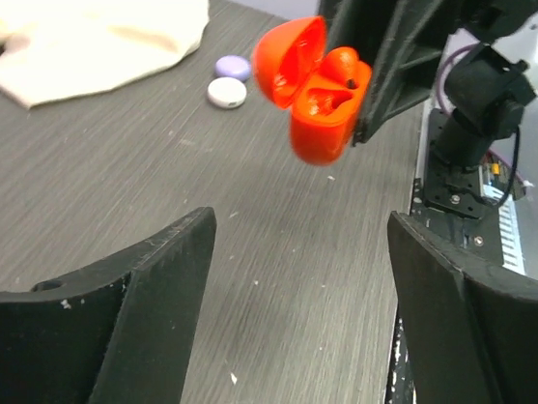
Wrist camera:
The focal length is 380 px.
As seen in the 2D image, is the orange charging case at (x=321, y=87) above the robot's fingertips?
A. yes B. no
A
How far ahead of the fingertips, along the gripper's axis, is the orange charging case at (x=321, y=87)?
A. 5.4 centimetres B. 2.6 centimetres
B
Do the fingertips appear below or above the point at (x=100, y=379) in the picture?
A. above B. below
A
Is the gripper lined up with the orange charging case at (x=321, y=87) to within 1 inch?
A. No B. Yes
A
